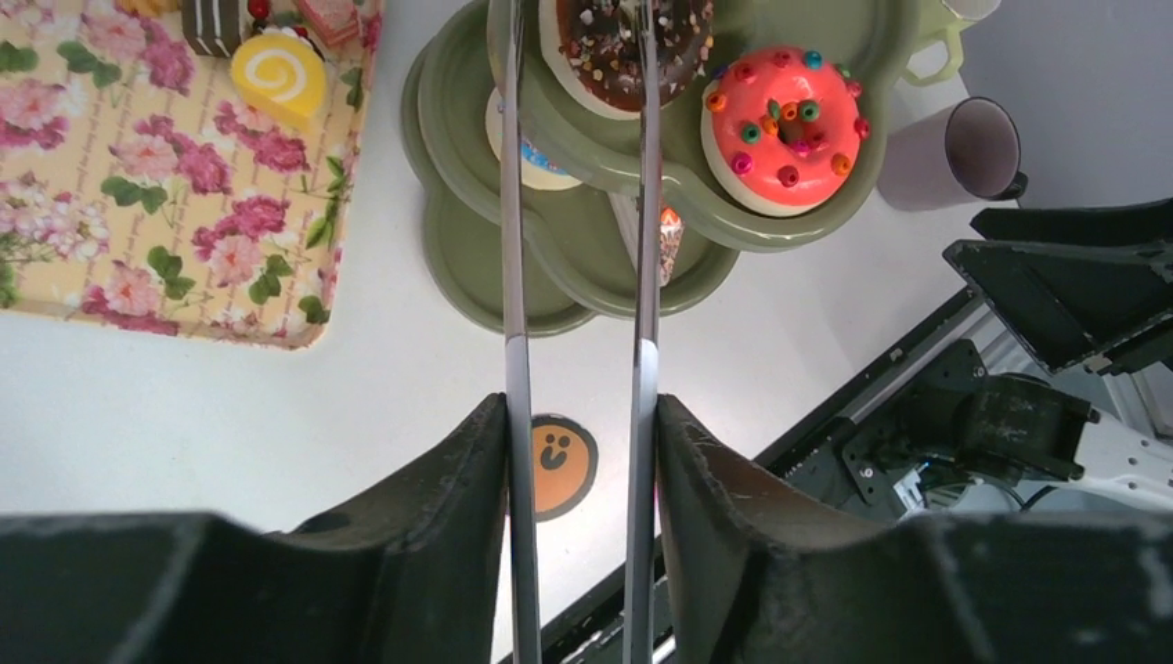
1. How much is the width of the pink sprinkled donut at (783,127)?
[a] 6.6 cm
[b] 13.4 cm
a
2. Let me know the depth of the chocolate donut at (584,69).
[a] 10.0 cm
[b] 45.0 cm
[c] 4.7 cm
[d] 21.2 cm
d
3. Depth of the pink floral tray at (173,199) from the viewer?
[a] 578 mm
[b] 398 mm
b
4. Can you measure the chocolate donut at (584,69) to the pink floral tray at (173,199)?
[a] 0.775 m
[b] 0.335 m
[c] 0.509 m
b
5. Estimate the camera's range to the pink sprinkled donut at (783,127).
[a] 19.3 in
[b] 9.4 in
b
